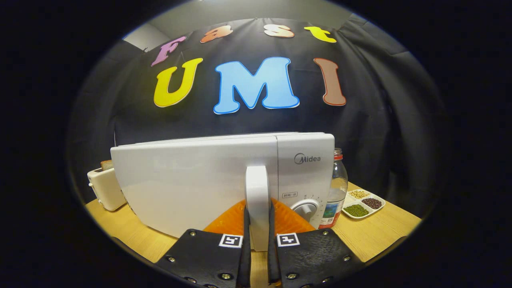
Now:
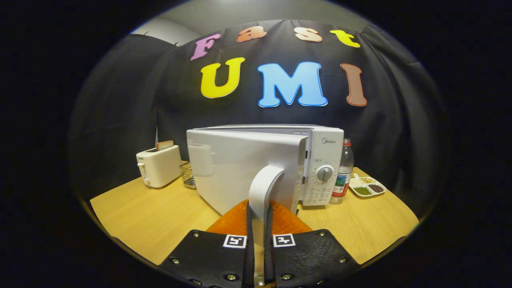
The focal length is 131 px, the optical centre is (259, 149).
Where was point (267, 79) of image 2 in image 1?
[225, 80]
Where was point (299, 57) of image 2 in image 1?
[265, 53]
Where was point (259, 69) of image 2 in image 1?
[217, 69]
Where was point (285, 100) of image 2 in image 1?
[245, 103]
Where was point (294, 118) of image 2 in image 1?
[258, 125]
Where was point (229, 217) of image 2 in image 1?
on the gripper
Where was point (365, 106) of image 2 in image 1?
[345, 105]
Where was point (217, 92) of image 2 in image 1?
[169, 99]
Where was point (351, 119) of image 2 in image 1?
[330, 120]
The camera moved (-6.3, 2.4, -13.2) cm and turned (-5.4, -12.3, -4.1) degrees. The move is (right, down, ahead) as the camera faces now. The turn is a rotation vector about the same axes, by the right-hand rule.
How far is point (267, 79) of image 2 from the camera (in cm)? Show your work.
Same point in image 1: (225, 80)
Lens distortion: too large to triangulate
Estimated depth: about 58.9 cm
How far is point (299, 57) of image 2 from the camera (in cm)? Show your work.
Same point in image 1: (265, 53)
Lens distortion: too large to triangulate
Estimated depth: about 52.0 cm
